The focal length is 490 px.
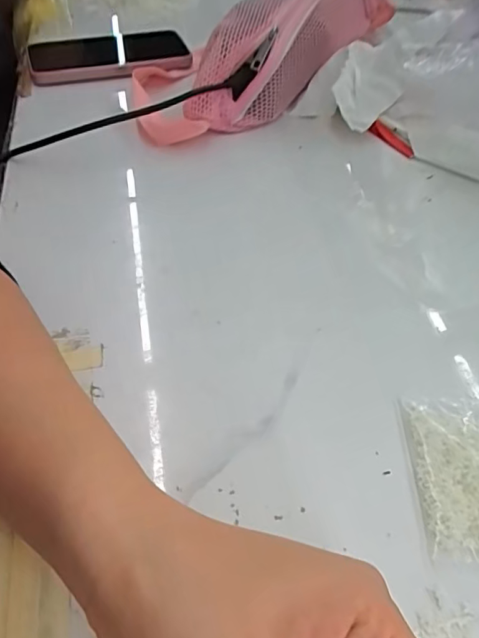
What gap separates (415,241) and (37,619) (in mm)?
436

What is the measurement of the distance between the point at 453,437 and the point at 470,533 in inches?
1.97

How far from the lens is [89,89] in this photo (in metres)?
0.510

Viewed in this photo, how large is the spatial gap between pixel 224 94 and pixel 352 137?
11.8 centimetres

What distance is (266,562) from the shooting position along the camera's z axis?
136mm

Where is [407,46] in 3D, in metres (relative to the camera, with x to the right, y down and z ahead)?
(0.137, -0.223, 0.433)

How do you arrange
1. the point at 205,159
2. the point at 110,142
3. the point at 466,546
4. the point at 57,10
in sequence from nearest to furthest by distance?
the point at 466,546 < the point at 110,142 < the point at 205,159 < the point at 57,10

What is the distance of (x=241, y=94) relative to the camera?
437 millimetres

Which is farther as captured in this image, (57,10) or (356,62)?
(57,10)

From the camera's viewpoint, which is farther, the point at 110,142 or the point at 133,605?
the point at 110,142

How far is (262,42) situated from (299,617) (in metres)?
0.426

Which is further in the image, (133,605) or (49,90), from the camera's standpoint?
(49,90)

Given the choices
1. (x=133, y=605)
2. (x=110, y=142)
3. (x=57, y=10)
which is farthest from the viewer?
(x=57, y=10)

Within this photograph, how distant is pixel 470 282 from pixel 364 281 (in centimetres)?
9.9

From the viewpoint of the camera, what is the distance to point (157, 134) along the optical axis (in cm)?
42.0

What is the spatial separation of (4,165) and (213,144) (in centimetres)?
18.0

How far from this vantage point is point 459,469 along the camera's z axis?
0.251 meters

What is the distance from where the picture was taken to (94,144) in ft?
1.325

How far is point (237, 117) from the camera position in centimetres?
44.8

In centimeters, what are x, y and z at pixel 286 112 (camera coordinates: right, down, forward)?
(4.2, -19.2, 47.8)

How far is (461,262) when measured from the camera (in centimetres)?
48.8

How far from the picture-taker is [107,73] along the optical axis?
1.636ft

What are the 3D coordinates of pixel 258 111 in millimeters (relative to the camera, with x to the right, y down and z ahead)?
(15, -183, 451)
